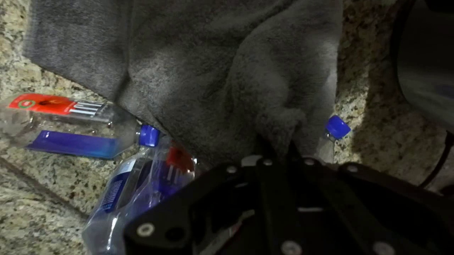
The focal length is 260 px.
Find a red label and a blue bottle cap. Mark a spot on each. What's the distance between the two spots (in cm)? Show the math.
Red label: pixel (53, 106), depth ≈ 30.6 cm
Blue bottle cap: pixel (337, 126), depth ≈ 35.3 cm
Offset across the image ≈ 35.5 cm
Depth offset = 35.3 - 30.6 = 4.7 cm
Distance = √(offset across the image² + depth offset²) = √(35.5² + 4.7²) = 35.8 cm
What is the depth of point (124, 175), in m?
0.346
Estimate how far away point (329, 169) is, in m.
0.123
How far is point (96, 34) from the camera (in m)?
0.301
